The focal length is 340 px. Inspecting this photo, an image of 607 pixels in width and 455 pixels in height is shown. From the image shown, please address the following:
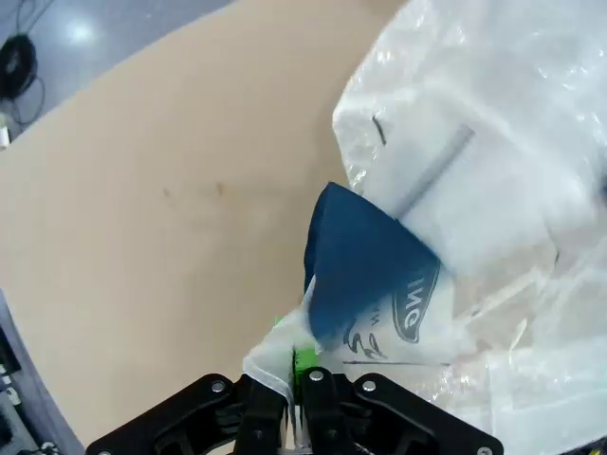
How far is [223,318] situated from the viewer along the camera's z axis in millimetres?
361

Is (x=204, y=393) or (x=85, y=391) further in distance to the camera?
(x=85, y=391)

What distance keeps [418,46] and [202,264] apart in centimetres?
31.6

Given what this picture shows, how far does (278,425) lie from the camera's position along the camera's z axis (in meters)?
0.08

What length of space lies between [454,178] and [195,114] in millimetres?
267

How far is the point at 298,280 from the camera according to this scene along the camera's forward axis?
357mm

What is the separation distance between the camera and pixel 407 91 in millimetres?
282

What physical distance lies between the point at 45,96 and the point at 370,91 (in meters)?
1.60

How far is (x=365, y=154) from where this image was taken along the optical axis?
0.29 m

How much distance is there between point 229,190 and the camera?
1.134ft

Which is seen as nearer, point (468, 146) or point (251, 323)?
point (468, 146)

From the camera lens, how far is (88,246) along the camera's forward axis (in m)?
0.35

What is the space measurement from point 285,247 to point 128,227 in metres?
0.18

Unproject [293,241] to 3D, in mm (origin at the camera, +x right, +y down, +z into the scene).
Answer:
(-17, -4, 352)

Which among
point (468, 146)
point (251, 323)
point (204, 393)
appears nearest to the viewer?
point (204, 393)

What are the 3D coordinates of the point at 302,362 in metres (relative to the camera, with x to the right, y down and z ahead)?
(-0.003, 0.040, 0.113)

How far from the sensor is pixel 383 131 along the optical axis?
28.8cm

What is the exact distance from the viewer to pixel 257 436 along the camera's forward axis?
0.07 m

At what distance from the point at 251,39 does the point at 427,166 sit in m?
0.23

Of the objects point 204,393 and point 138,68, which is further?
point 138,68

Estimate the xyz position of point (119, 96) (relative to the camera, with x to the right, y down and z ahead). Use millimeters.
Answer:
(-223, -174, 330)

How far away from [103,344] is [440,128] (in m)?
0.44

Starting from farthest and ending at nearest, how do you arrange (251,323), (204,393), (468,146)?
(251,323)
(468,146)
(204,393)
